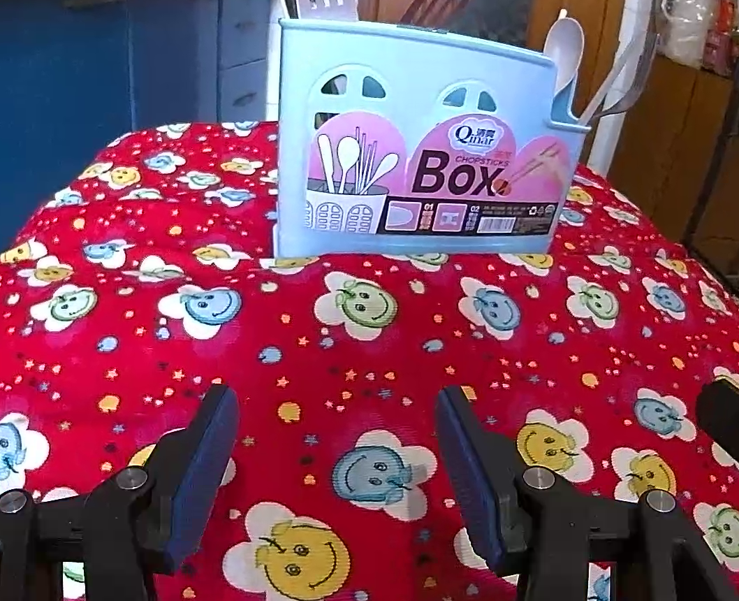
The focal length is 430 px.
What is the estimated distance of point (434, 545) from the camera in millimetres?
126

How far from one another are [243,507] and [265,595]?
0.032 metres

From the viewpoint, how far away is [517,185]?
241 millimetres

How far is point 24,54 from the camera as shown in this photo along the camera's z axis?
359 mm

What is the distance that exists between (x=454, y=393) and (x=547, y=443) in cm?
7.9

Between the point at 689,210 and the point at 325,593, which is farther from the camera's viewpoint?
the point at 689,210

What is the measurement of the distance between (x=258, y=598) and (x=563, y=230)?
0.348m

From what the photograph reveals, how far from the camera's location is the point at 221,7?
33.74 inches

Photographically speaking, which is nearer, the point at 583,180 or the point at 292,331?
the point at 292,331

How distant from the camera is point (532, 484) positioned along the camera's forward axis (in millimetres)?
76

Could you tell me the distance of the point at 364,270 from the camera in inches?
8.89

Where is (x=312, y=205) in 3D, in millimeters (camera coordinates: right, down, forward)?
(-30, -51, 227)

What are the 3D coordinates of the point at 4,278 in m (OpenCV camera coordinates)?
(-0.216, -0.011, 0.189)

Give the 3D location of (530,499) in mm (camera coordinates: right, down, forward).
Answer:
(32, 39, 73)

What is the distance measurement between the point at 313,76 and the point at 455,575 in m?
0.213

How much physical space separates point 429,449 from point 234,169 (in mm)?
304

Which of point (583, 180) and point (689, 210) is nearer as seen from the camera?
point (583, 180)

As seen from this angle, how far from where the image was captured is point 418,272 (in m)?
0.230

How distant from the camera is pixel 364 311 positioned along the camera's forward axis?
8.14 inches

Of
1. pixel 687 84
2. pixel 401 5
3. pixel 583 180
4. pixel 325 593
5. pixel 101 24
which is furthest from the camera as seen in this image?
pixel 401 5

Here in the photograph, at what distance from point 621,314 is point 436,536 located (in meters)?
0.187

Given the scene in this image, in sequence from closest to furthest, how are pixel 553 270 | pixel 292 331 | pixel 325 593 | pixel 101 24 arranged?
pixel 325 593
pixel 292 331
pixel 553 270
pixel 101 24

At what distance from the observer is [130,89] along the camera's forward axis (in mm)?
635
